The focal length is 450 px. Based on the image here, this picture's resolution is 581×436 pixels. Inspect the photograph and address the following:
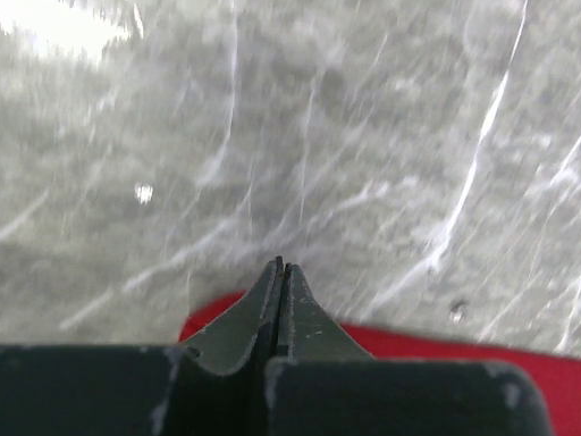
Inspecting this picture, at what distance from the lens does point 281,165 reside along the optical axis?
0.189 meters

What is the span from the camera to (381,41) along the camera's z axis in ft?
0.607

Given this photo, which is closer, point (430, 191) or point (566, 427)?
point (430, 191)

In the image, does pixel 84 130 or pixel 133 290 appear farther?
pixel 133 290

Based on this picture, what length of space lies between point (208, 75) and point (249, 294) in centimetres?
9.6

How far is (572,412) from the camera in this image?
29.2 centimetres

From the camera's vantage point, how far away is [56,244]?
0.173 metres

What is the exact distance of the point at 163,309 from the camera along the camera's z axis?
194mm

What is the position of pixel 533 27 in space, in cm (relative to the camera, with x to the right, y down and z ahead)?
(11.4, -8.9, 20.3)

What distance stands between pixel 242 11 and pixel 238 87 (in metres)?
0.028

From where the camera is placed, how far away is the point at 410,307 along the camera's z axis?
233mm

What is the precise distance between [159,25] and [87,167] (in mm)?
58

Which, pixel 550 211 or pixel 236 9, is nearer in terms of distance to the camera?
pixel 236 9

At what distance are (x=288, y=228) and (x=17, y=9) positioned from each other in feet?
0.415

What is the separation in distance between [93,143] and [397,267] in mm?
149

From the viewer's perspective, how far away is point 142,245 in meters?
0.183

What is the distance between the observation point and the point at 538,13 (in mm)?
202

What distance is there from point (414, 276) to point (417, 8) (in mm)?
126

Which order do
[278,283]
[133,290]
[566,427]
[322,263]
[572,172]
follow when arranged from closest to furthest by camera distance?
1. [278,283]
2. [133,290]
3. [322,263]
4. [572,172]
5. [566,427]

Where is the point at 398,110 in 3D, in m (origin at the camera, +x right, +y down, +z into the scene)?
(0.048, -0.048, 0.197)

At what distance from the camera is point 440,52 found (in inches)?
7.63

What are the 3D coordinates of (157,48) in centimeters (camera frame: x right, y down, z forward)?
(-4.8, -6.2, 16.2)

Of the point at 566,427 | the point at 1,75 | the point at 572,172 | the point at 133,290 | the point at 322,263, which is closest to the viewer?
the point at 1,75
